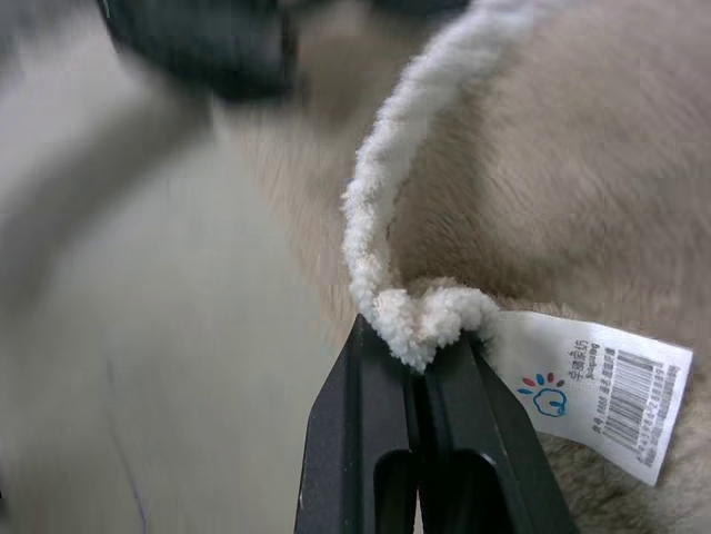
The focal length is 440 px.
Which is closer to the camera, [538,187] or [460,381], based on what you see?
[460,381]

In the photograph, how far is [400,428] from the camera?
61mm

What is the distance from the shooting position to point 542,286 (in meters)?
0.09

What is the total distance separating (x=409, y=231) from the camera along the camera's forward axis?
8.5cm

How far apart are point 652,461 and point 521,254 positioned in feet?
0.15

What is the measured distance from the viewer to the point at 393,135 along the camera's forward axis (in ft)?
0.27

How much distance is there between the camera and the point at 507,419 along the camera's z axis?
64mm

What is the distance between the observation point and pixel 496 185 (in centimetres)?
9.2

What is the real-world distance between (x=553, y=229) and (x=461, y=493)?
57mm

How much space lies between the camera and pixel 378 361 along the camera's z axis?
0.07 metres

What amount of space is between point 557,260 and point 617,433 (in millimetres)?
36

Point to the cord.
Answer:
[380,238]

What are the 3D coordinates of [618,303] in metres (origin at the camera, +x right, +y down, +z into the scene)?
(0.056, 0.008, 0.091)

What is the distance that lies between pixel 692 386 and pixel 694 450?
12 mm

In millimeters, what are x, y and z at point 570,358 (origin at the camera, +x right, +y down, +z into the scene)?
(45, 19, 89)

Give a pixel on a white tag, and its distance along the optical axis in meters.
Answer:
[594,389], 0.087 meters

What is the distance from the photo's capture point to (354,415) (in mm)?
64
